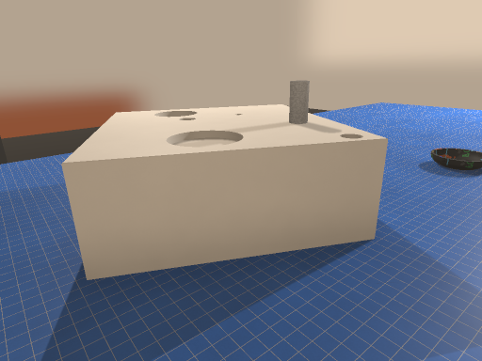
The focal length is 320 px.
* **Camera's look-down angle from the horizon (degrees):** 20°
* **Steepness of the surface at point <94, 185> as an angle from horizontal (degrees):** 90°
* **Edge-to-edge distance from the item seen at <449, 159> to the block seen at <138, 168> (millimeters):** 172 millimeters
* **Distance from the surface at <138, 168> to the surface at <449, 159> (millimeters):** 359 millimeters
